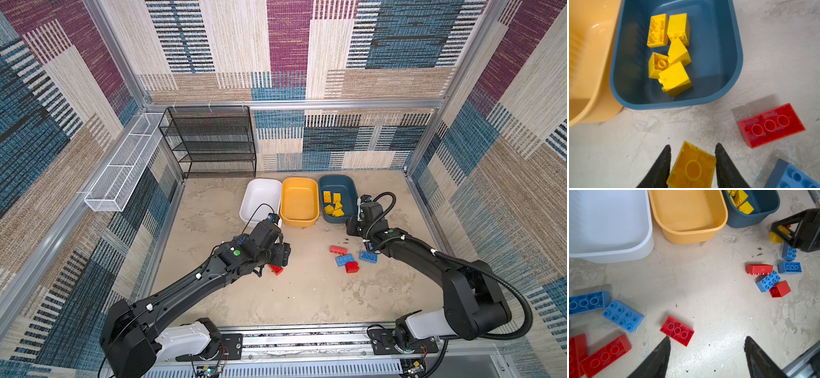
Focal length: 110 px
**Question:** Is the red brick at pixel x=676, y=330 right of the gripper or left of it? Answer in a sentence.
**Answer:** I'd say left.

**Question:** Camera-to-red brick at pixel x=676, y=330 range? Tell me briefly.
**Answer:** 8.7 in or so.

